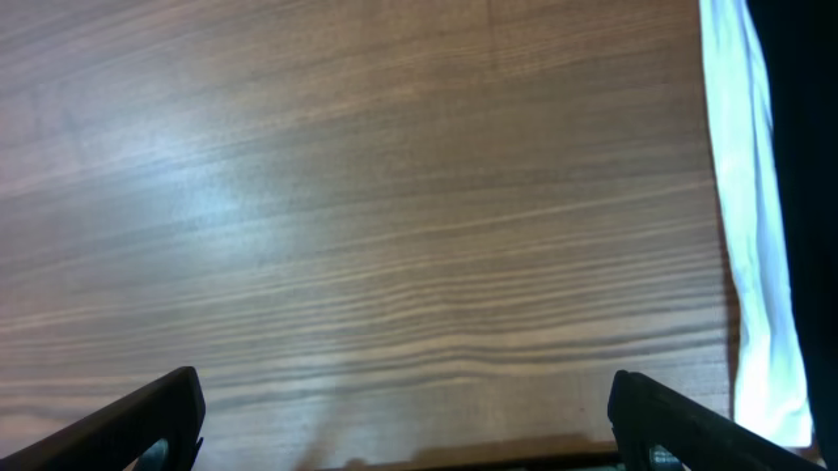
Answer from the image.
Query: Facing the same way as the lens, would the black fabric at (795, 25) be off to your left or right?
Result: right
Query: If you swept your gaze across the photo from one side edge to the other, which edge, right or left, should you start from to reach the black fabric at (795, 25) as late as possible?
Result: left
